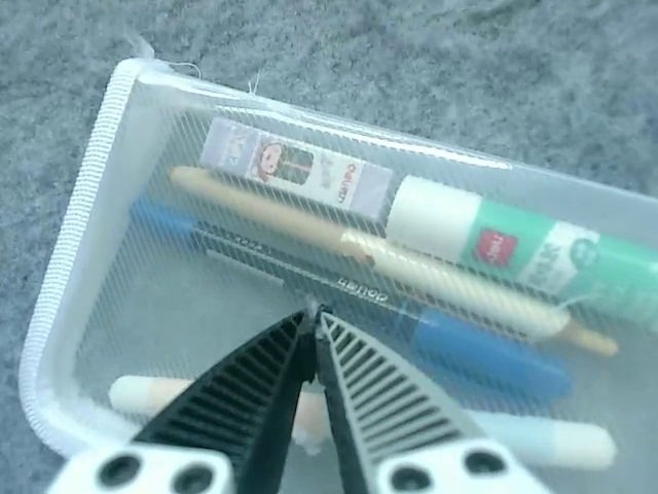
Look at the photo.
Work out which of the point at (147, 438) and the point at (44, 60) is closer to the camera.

The point at (147, 438).

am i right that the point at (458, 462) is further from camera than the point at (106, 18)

No.

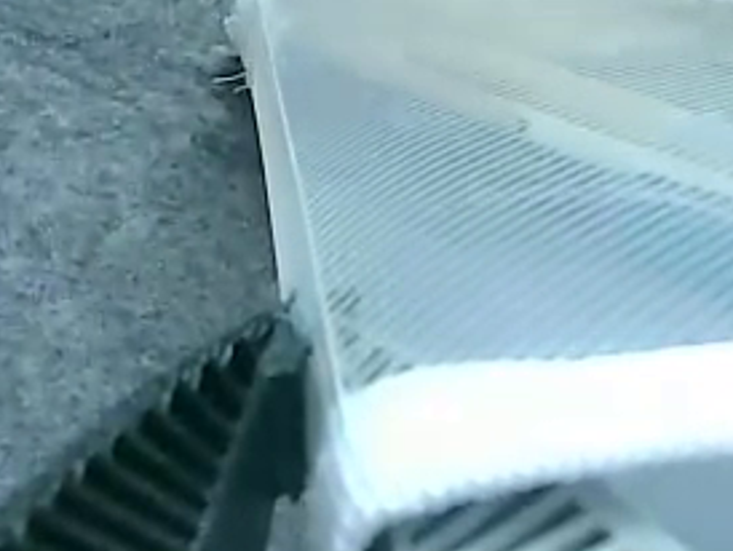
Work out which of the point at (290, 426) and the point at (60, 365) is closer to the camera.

The point at (290, 426).

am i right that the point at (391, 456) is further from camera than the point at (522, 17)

No.

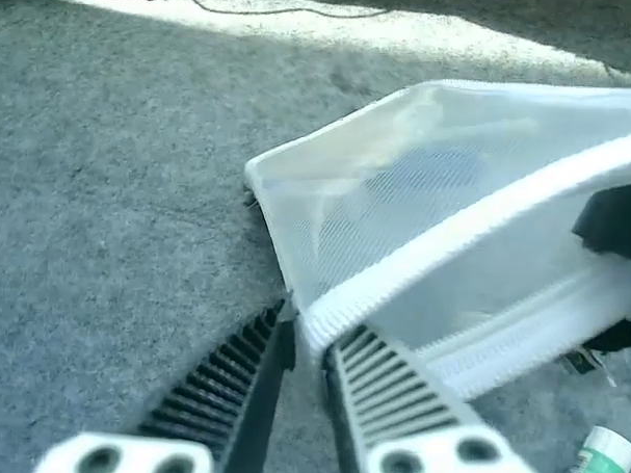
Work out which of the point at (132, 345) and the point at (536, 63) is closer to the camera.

The point at (132, 345).

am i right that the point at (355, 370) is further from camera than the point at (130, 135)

No.

